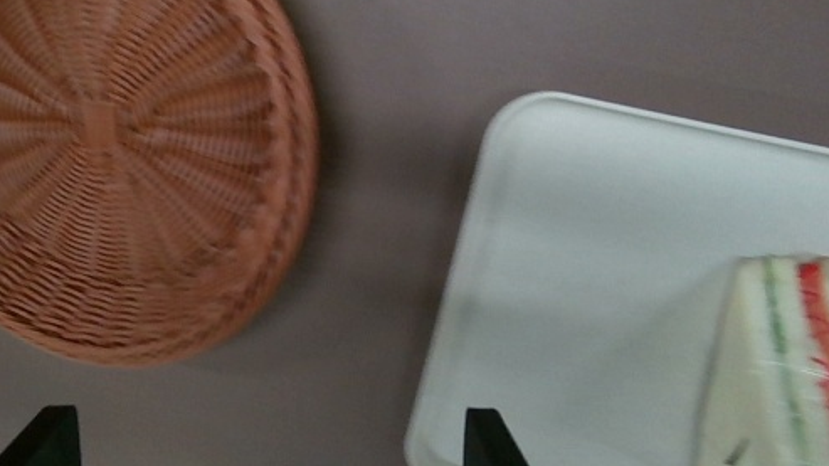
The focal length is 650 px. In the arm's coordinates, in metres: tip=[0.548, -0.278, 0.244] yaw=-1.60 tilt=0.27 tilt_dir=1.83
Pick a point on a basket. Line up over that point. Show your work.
Basket: at (86, 115)
Where the gripper would land: (404, 200)
Error right in the image: about -0.200 m
Error up in the image: about 0.049 m
Image right, in the arm's axes = (cos(yaw), sin(yaw)) = (cos(-1.60), sin(-1.60)) = (-0.029, -1.000)
Image up, in the arm's axes = (-sin(yaw), cos(yaw)) = (1.000, -0.029)
Move = error right * image right + error up * image up = -0.200 * (-0.029, -1.000) + 0.049 * (1.000, -0.029) = (0.055, 0.199) m
Target = tip + move = (0.548, -0.278) + (0.055, 0.199) = (0.603, -0.079) m
Distance to move = sqrt(0.055^2 + 0.199^2) = 0.206 m
Lined up to begin with (within 0.02 m)? 0.206 >= 0.02, so no
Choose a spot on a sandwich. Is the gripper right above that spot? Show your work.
Sandwich: at (781, 399)
Where the gripper would land: (404, 200)
Error right in the image: about 0.189 m
Error up in the image: about -0.075 m
Image right, in the arm's axes = (cos(yaw), sin(yaw)) = (cos(-1.60), sin(-1.60)) = (-0.029, -1.000)
Image up, in the arm's axes = (-sin(yaw), cos(yaw)) = (1.000, -0.029)
Move = error right * image right + error up * image up = 0.189 * (-0.029, -1.000) + (-0.075) * (1.000, -0.029) = (-0.080, -0.187) m
Target = tip + move = (0.548, -0.278) + (-0.080, -0.187) = (0.468, -0.465) m
Distance to move = sqrt((-0.080)^2 + (-0.187)^2) = 0.203 m
Lined up (within 0.02 m)? 0.203 >= 0.02, so no
